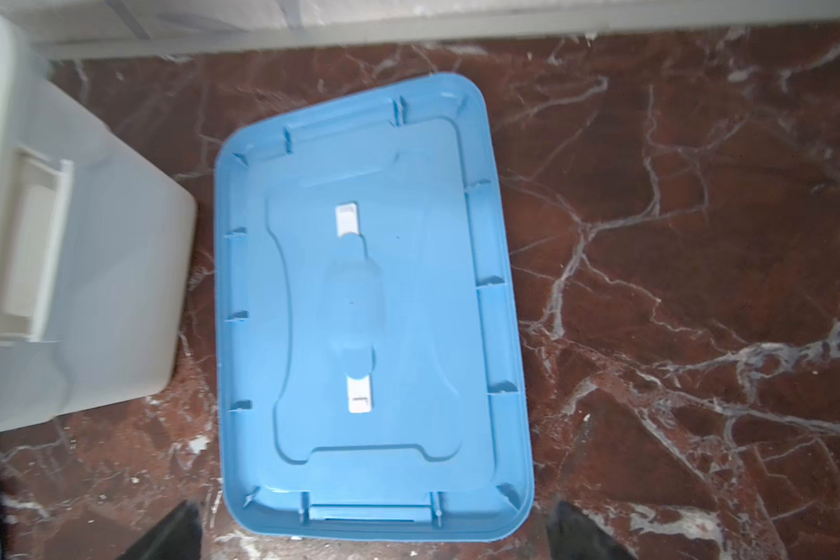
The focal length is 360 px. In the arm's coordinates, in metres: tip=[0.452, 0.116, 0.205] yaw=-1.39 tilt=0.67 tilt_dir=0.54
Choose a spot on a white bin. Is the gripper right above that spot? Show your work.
White bin: pixel (38, 229)
Going straight down, the gripper lands at: (431, 421)
Gap right in the image ≈ -0.196 m
Gap up in the image ≈ 0.108 m
Image right, in the arm's axes = (cos(yaw), sin(yaw)) = (cos(-1.39), sin(-1.39)) = (0.180, -0.984)
Image up, in the arm's axes = (-sin(yaw), cos(yaw)) = (0.984, 0.180)
Move = gap right * image right + gap up * image up = -0.196 * (0.180, -0.984) + 0.108 * (0.984, 0.180) = (0.071, 0.212) m
Goal = tip + move = (0.452, 0.116) + (0.071, 0.212) = (0.523, 0.328) m
Length of the move = sqrt(0.071^2 + 0.212^2) = 0.224 m
Lined up (within 0.02 m)? 0.224 >= 0.02, so no
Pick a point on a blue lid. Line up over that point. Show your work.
Blue lid: pixel (374, 433)
Going straight down, the gripper lands at: (431, 421)
Gap right in the image ≈ -0.045 m
Gap up in the image ≈ -0.010 m
Image right, in the arm's axes = (cos(yaw), sin(yaw)) = (cos(-1.39), sin(-1.39)) = (0.180, -0.984)
Image up, in the arm's axes = (-sin(yaw), cos(yaw)) = (0.984, 0.180)
Move = gap right * image right + gap up * image up = -0.045 * (0.180, -0.984) + (-0.010) * (0.984, 0.180) = (-0.018, 0.042) m
Goal = tip + move = (0.452, 0.116) + (-0.018, 0.042) = (0.434, 0.158) m
Length of the move = sqrt((-0.018)^2 + 0.042^2) = 0.046 m
Lined up already (within 0.02 m)? 0.046 >= 0.02, so no
